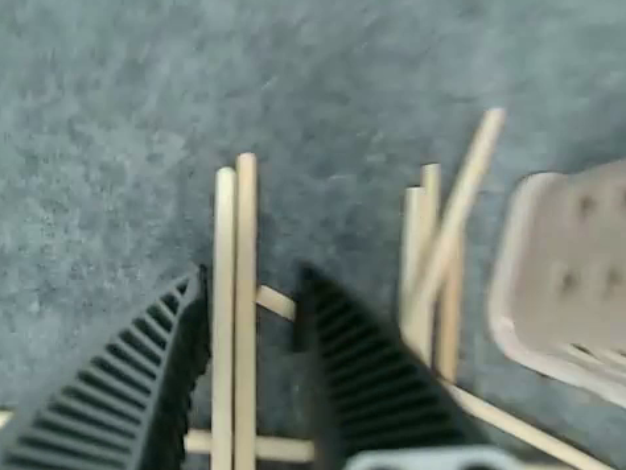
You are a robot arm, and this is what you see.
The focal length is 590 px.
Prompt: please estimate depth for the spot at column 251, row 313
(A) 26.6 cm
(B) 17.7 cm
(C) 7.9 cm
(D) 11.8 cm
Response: B

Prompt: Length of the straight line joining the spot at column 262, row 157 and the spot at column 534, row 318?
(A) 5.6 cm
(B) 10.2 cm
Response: B

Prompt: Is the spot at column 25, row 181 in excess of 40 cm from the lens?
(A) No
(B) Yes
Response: A

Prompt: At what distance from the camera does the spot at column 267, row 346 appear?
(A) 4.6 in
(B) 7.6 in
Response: B

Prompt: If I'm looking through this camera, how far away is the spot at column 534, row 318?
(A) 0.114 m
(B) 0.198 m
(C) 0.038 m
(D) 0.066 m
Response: B

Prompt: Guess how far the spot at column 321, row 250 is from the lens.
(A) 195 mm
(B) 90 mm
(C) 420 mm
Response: A

